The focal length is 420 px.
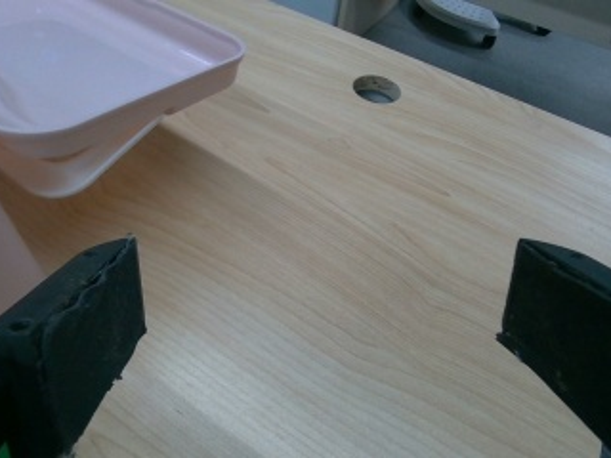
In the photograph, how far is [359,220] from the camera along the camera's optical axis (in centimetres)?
32.0

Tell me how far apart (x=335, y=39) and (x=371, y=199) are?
0.842 feet

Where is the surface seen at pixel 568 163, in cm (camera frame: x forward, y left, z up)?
(39.7, -24.5, 6.2)

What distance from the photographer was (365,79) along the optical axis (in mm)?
447

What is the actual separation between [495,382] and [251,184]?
21.6cm

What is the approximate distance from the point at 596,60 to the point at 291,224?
2.114 m

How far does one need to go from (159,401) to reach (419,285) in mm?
180

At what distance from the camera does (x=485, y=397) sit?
24.7 centimetres

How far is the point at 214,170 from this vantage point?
0.333 metres

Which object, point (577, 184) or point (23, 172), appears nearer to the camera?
point (23, 172)

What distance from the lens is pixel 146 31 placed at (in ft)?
0.981

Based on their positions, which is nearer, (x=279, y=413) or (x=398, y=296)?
(x=279, y=413)

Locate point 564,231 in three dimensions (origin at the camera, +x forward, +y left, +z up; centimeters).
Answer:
(34.0, -20.6, -0.2)

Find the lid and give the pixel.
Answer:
[62,73]

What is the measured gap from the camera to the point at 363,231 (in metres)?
0.313

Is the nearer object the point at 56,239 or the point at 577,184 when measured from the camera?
the point at 56,239

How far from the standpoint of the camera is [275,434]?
8.60 inches

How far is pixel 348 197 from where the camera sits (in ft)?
1.095
